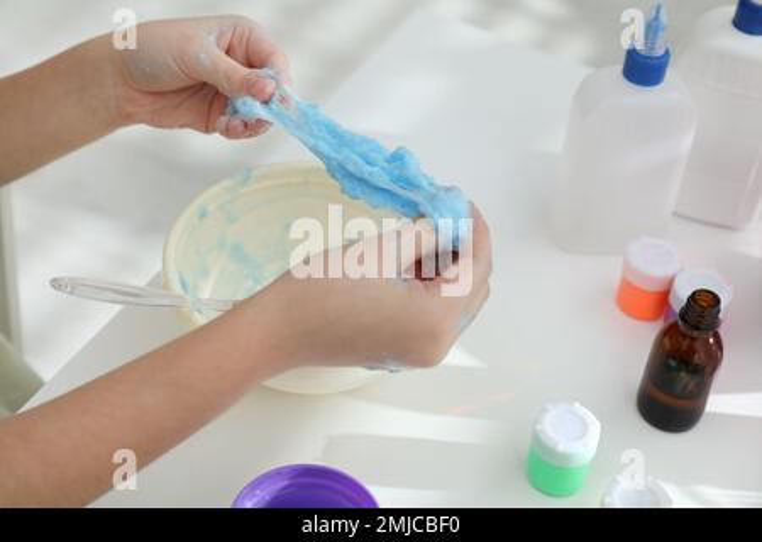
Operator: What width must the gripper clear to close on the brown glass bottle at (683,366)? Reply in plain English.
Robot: About 41 mm across.
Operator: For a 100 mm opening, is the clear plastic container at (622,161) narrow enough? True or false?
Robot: True
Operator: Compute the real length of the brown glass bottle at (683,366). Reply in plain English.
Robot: About 90 mm, I think.
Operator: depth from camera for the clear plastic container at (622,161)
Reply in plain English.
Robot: It's 1075 mm away.
